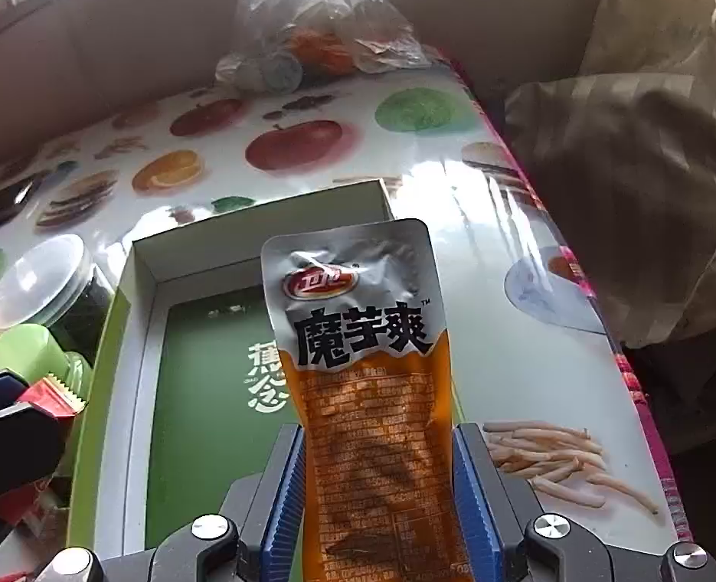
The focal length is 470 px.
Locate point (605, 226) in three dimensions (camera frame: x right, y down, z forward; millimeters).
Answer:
(279, -76, 480)

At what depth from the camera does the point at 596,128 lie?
1.520 ft

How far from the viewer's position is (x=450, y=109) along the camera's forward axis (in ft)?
1.22

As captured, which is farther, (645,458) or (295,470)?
(645,458)

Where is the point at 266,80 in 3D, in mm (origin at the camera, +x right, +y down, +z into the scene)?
(-99, -226, 462)

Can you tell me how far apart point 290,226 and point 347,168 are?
0.09 metres

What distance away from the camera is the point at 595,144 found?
0.47 m

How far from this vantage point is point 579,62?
21.80 inches

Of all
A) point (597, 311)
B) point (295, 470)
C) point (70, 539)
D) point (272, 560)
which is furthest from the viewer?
point (597, 311)

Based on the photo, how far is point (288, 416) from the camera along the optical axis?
0.635ft

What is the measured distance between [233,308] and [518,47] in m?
0.53

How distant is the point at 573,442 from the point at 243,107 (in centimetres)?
43.8

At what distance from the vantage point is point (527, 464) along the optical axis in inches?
6.28

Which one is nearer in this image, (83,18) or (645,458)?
(645,458)

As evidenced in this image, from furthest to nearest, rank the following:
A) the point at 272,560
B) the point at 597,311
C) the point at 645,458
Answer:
1. the point at 597,311
2. the point at 645,458
3. the point at 272,560

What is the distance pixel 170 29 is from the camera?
516mm

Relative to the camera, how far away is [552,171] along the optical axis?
1.707 ft

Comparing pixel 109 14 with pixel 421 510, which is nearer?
pixel 421 510

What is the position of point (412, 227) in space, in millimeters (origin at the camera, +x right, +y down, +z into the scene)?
(17, -20, 150)

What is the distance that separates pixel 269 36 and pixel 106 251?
0.27 metres

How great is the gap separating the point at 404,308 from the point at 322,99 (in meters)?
0.36

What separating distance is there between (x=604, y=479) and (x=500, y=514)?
3.92 inches

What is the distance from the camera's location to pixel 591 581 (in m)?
0.06
